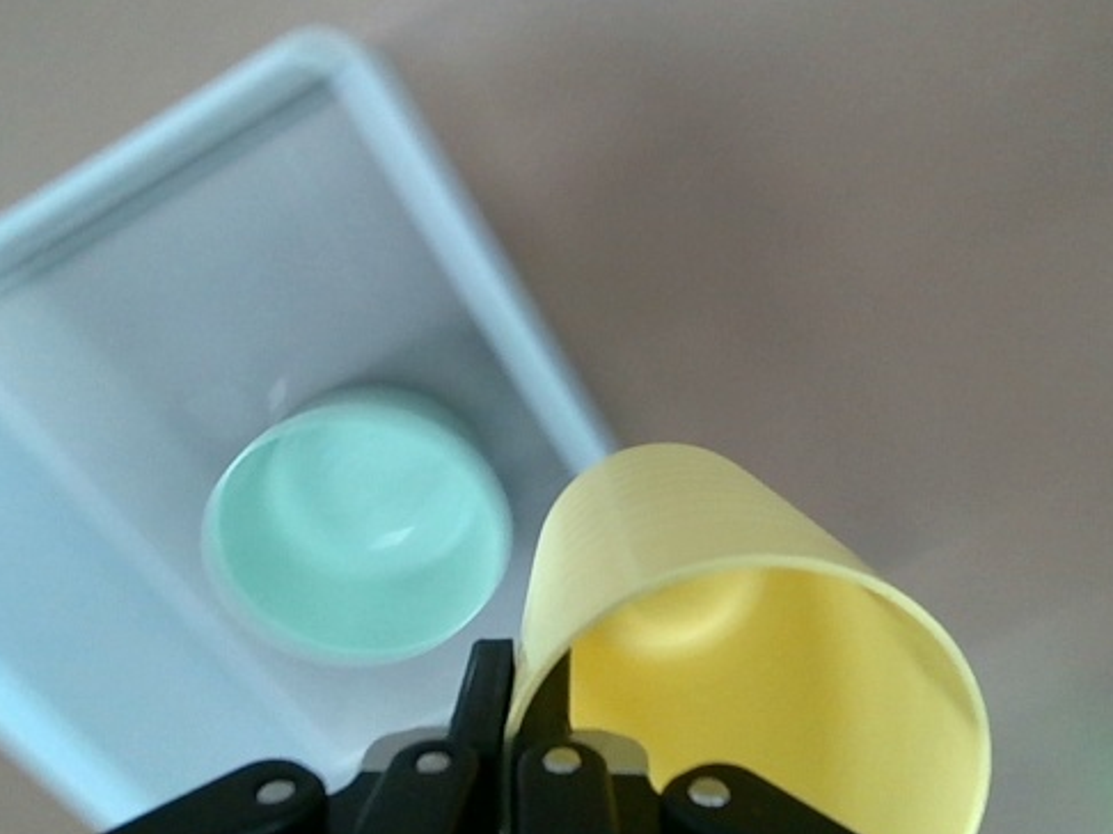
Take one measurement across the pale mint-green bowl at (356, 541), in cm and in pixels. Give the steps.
True span: about 12.3 cm
Opposite edges: (239, 613), (479, 452)
Span in pixels = sqrt((479 - 239)^2 + (613 - 452)^2) = 289 px
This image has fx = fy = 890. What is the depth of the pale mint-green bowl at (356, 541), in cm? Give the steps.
Distance = focal length * true span / span in pixels = 890 * 12.3 / 289 = 37.9 cm
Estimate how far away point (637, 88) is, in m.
0.345
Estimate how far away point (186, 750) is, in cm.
47.0
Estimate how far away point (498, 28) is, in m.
0.332
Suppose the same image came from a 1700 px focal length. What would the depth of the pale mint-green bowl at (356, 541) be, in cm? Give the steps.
Distance = focal length * true span / span in pixels = 1700 * 12.3 / 289 = 72.4 cm
